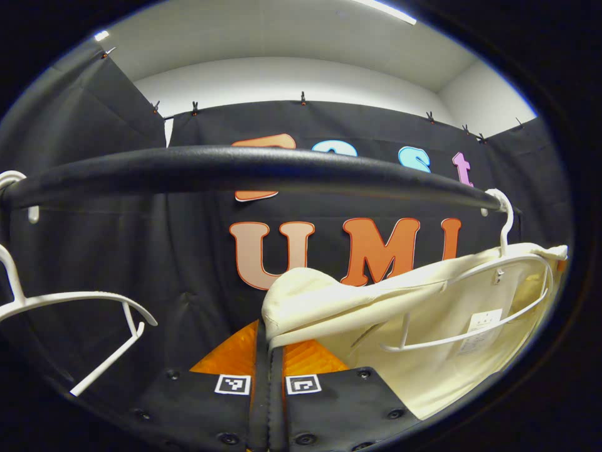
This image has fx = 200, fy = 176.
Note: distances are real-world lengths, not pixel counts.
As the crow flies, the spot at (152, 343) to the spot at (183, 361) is 0.205 meters.
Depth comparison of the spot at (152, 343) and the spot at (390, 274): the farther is the spot at (390, 274).
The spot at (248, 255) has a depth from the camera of 0.814 meters.
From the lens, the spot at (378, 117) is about 0.888 meters away.
